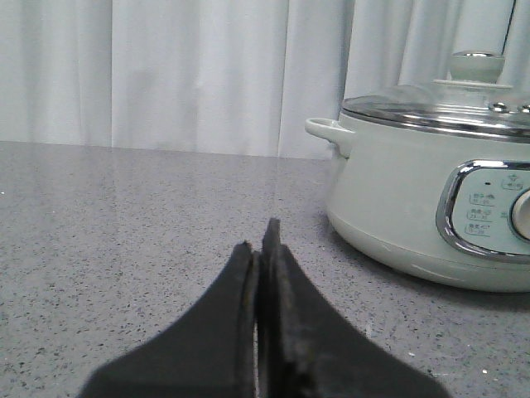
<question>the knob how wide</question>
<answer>around 1.0 inches</answer>
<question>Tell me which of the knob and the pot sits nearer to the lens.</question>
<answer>the pot</answer>
